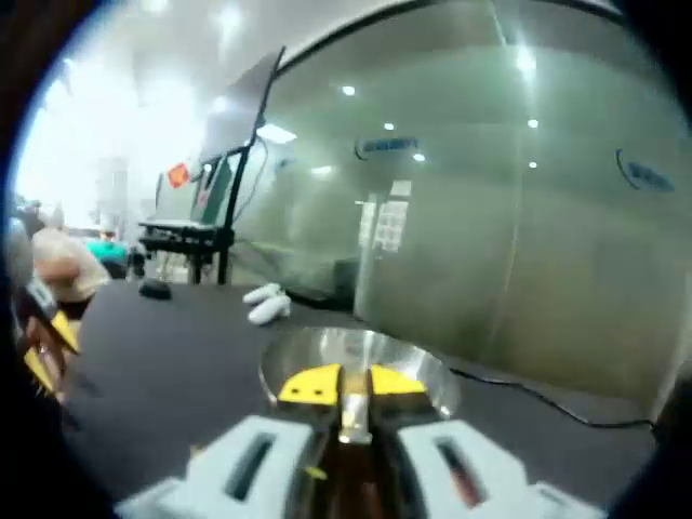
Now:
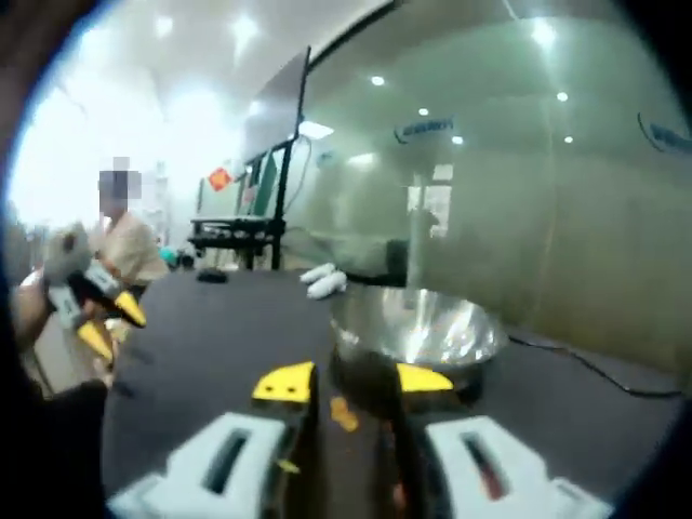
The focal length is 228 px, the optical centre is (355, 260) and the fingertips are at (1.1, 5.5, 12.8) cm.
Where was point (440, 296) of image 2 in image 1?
[388, 341]
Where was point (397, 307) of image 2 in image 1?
[339, 351]
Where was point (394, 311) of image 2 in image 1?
[335, 356]
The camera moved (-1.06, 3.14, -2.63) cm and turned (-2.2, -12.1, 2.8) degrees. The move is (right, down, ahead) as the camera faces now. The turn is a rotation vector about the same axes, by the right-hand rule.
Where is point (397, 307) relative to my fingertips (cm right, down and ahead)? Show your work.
In image 1: (339, 351)
Lens distortion: too large to triangulate
Depth by eye ≈ 31.5 cm
Right of the camera ≈ 6.0 cm
Down from the camera ≈ 6.6 cm
Offset = (right, down, depth) − fingertips = (6.0, 6.6, 31.5) − (1.1, 5.5, 12.8) = (4.9, 1.1, 18.7) cm
Between the fingers? no
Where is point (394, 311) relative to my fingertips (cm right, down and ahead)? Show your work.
In image 1: (335, 356)
Lens distortion: too large to triangulate
Depth by eye ≈ 31.0 cm
Right of the camera ≈ 5.4 cm
Down from the camera ≈ 7.1 cm
Offset = (right, down, depth) − fingertips = (5.4, 7.1, 31.0) − (1.1, 5.5, 12.8) = (4.3, 1.6, 18.2) cm
Between the fingers? no
